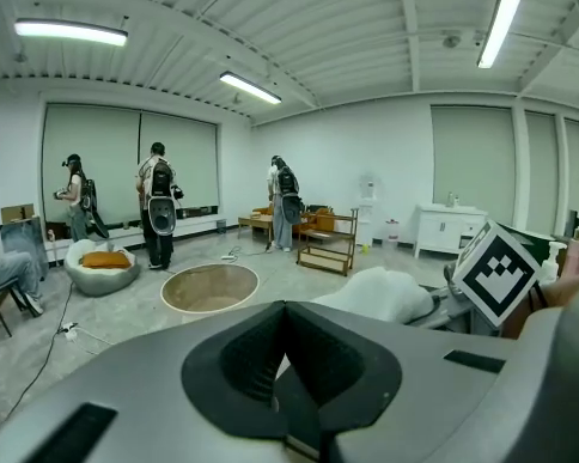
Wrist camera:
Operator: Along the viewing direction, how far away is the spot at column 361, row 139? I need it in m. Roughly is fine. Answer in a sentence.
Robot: The estimated depth of the spot at column 361, row 139 from the camera is 3.06 m.
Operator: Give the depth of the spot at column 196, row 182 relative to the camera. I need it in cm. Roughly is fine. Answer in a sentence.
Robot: In camera coordinates, the spot at column 196, row 182 has a depth of 362 cm.
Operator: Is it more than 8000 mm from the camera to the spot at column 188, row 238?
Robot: no
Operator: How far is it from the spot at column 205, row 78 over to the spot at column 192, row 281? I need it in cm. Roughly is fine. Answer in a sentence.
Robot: The actual distance between the spot at column 205, row 78 and the spot at column 192, row 281 is close to 314 cm.
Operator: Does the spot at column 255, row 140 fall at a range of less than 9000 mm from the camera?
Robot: yes
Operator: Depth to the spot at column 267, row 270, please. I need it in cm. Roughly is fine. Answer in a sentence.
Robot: The spot at column 267, row 270 lies at roughly 228 cm from the camera.
